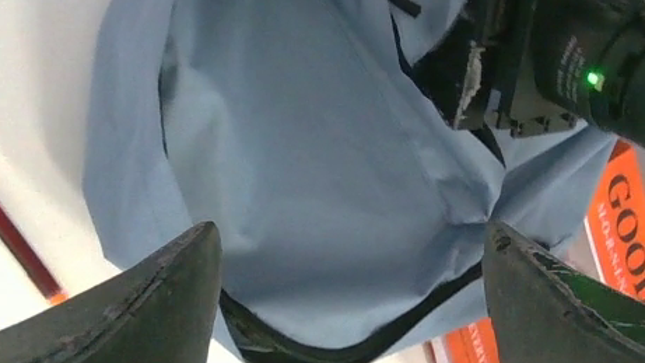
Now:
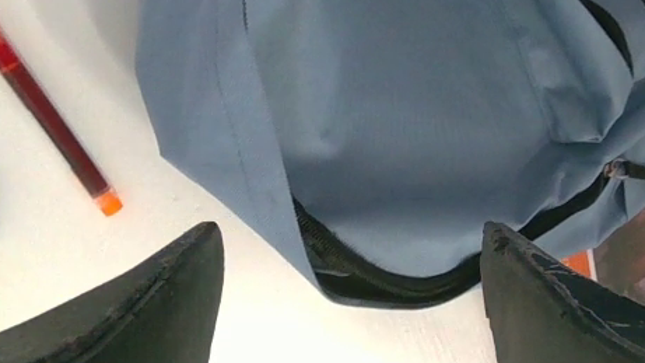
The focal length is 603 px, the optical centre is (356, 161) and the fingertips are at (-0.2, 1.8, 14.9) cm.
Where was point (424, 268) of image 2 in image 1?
[337, 340]
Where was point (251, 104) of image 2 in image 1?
[174, 208]
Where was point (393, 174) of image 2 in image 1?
[307, 261]
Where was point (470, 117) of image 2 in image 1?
[373, 208]
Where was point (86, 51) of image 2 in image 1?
[41, 177]
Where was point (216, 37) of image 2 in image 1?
[146, 160]
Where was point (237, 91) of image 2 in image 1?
[162, 200]
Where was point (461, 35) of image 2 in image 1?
[359, 143]
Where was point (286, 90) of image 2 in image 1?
[208, 197]
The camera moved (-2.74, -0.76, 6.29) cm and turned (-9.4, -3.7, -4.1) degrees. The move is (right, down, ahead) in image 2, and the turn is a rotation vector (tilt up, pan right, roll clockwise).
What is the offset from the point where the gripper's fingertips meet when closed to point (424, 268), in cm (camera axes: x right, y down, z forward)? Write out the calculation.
In image 1: (337, 340)
Lens distortion: small
Corrected for the turn = (337, 340) rotated by (9.4, 3.7, 4.1) degrees = (367, 236)
Shift in x = 367 - 424 = -57 px
Pixels from centre = 367 - 356 = 11 px
Depth = (focal length × move right - pixels from centre × move ahead) / shift = (603 × (-2.74) - 11 × 6.29) / (-57) = (-1652.22 - 69.19) / (-57) = -1721.41 / (-57) = 30.2 cm
Right of the camera = (x - centre x) × depth / focal length = (424 - 356) × 30.2 / 603 = 3.4 cm
Down from the camera = (y - centre y) × depth / focal length = (268 - 161) × 30.2 / 603 = 5.4 cm
Offset = (right, down, depth) - fingertips = (3.4, 5.4, 30.2) - (-0.2, 1.8, 14.9) = (3.6, 3.6, 15.3) cm
Between the fingers? no
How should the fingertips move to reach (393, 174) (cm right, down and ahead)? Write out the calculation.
In image 1: (307, 261)
Lens distortion: small
Corrected for the turn = (307, 261) rotated by (9.4, 3.7, 4.1) degrees = (343, 159)
Shift in x = 343 - 393 = -50 px
Pixels from centre = 343 - 356 = -13 px
Depth = (focal length × move right - pixels from centre × move ahead) / shift = (603 × (-2.74) - (-13) × 6.29) / (-50) = (-1652.22 - (-81.77)) / (-50) = -1570.45 / (-50) = 31.4 cm
Right of the camera = (x - centre x) × depth / focal length = (393 - 356) × 31.4 / 603 = 1.9 cm
Down from the camera = (y - centre y) × depth / focal length = (174 - 161) × 31.4 / 603 = 0.7 cm
Offset = (right, down, depth) - fingertips = (1.9, 0.7, 31.4) - (-0.2, 1.8, 14.9) = (2.1, -1.1, 16.5) cm
Between the fingers? no
